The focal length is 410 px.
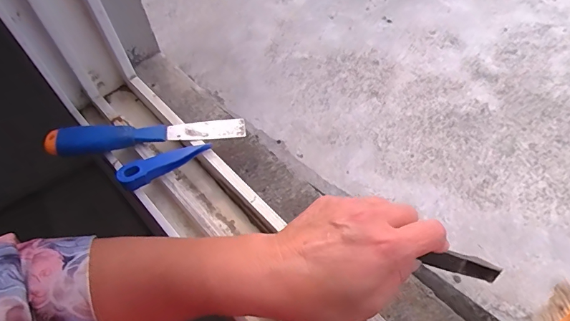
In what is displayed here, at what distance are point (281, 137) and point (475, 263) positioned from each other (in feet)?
7.87

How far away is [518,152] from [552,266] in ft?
2.18

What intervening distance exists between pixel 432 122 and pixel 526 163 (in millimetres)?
582

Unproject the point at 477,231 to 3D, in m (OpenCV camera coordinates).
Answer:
(1.112, 0.408, 2.348)

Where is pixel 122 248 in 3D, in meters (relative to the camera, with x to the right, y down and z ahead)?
(-0.114, 0.062, 0.286)

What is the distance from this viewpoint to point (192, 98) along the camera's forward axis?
46.9 cm

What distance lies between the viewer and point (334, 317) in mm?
241

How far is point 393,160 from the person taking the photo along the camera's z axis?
256.9 cm

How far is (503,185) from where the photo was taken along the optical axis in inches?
92.95

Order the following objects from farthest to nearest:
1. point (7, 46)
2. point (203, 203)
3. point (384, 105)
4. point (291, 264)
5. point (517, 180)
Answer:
point (384, 105)
point (517, 180)
point (7, 46)
point (203, 203)
point (291, 264)

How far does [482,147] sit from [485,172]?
162 millimetres

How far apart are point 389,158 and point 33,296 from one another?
246.6 cm

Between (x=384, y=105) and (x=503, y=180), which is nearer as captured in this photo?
(x=503, y=180)

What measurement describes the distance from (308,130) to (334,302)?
2.46 m

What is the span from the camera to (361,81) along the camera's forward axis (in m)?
2.81

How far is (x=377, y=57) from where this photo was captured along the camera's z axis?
2.83 meters

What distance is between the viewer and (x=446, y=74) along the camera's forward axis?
8.939 ft

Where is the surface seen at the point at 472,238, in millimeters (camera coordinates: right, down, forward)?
(1083, 453, 2348)

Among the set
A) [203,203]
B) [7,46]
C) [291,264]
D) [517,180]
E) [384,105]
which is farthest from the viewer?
[384,105]

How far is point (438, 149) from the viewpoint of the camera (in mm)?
2524

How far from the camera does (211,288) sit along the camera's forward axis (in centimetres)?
24.4

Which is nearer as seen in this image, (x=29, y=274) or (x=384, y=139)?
(x=29, y=274)

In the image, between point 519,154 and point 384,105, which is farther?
point 384,105
